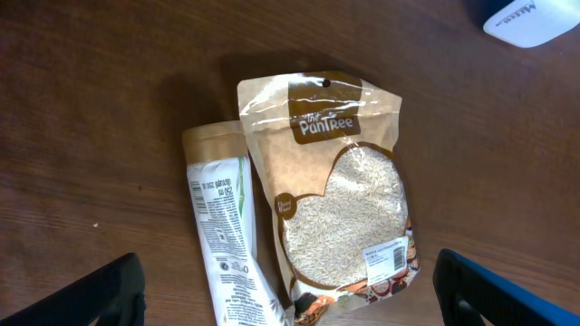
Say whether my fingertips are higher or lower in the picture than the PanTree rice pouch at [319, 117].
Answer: The fingertips are lower in the picture.
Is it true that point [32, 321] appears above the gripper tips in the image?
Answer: No.
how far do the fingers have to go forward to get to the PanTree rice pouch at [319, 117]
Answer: About 194 millimeters.
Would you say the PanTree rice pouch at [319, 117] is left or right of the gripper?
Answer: It's right for the PanTree rice pouch at [319, 117].
